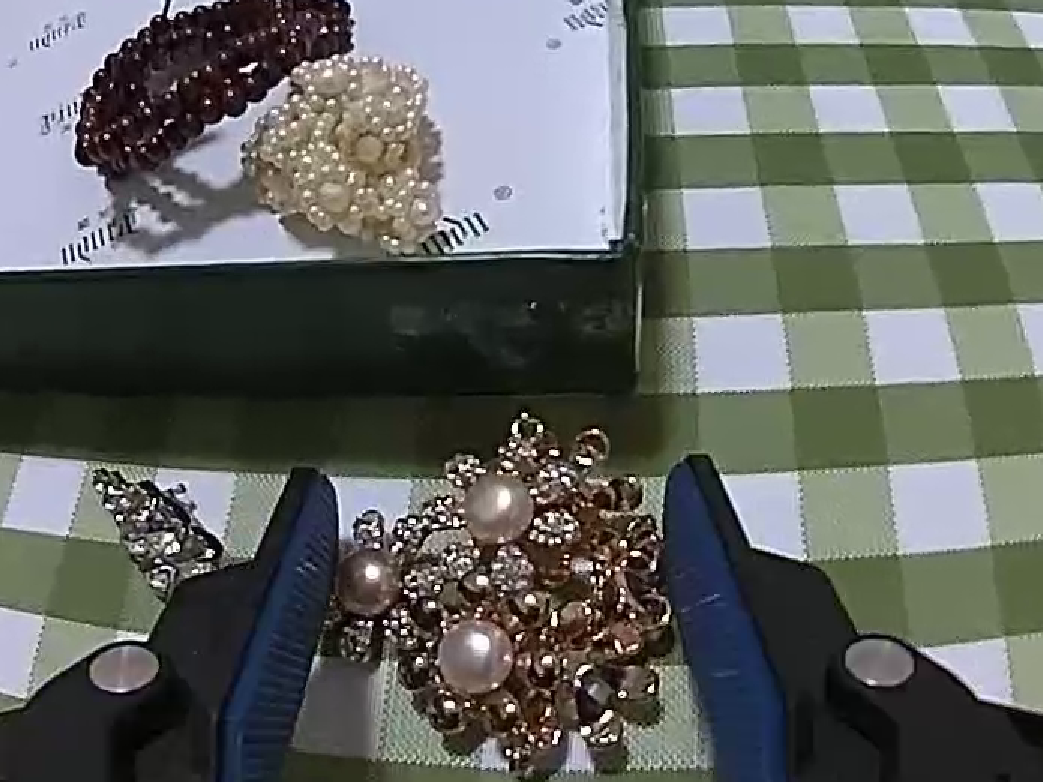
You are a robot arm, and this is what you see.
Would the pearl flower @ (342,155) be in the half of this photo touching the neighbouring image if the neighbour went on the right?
no

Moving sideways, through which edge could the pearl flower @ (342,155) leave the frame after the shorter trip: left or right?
left

